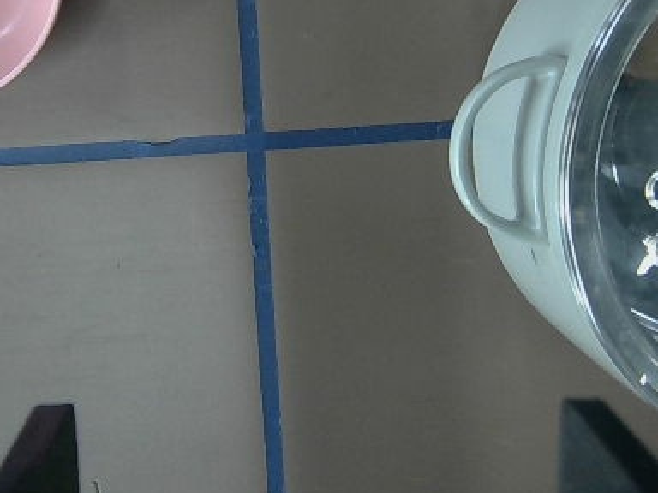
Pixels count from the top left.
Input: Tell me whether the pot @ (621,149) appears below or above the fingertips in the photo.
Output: In the photo, the pot @ (621,149) is above the fingertips.
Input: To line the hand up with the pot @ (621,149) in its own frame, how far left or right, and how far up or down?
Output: Go 16.7 centimetres right and 2.7 centimetres up.
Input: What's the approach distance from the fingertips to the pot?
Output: Still 22.8 centimetres.
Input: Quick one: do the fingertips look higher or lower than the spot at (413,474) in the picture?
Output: In the picture, the fingertips appear higher than the spot at (413,474).
